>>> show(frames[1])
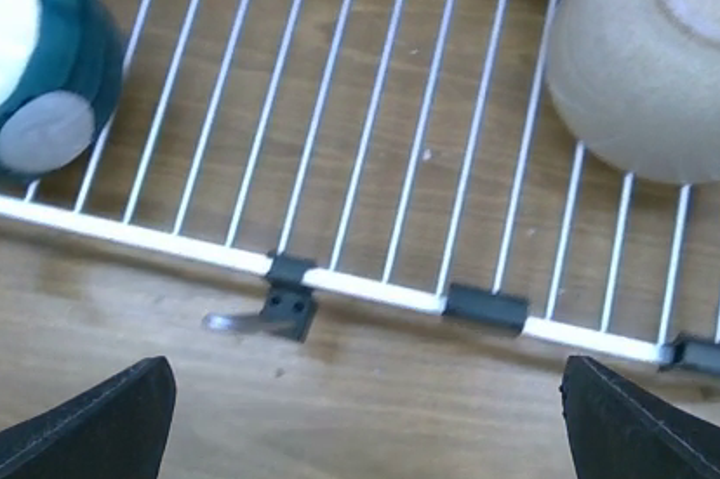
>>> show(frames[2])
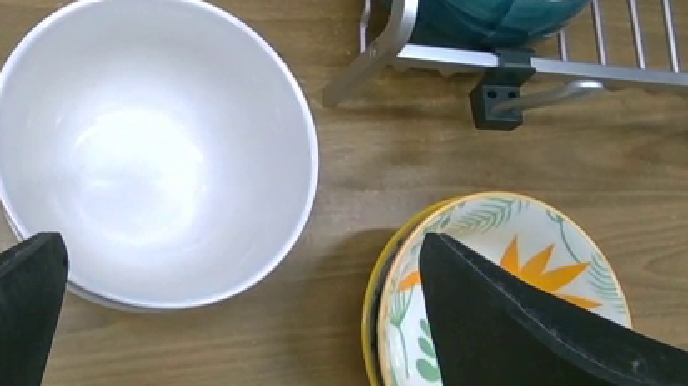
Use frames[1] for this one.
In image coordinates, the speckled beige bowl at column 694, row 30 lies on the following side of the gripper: right.
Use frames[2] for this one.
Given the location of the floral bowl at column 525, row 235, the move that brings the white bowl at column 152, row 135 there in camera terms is 166 mm to the right, 45 mm down and 15 mm forward.
